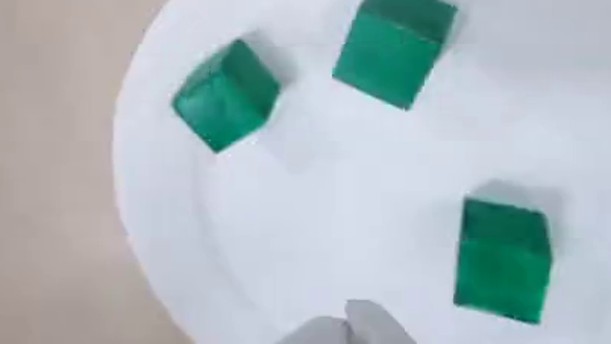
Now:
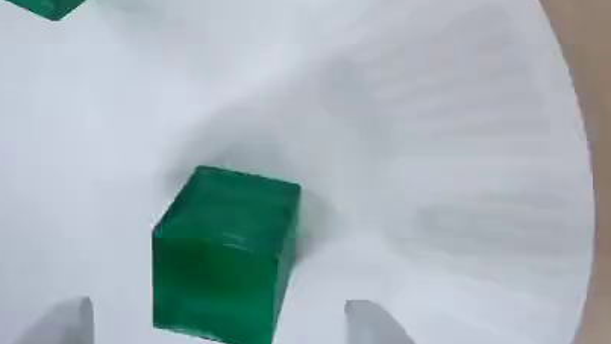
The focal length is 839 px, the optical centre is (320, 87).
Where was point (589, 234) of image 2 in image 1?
out of view
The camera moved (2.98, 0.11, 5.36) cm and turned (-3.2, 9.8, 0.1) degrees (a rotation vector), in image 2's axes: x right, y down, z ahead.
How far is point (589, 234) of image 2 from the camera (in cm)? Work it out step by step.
Same point in image 1: out of view, so can't triangulate
Depth ≈ 12.0 cm
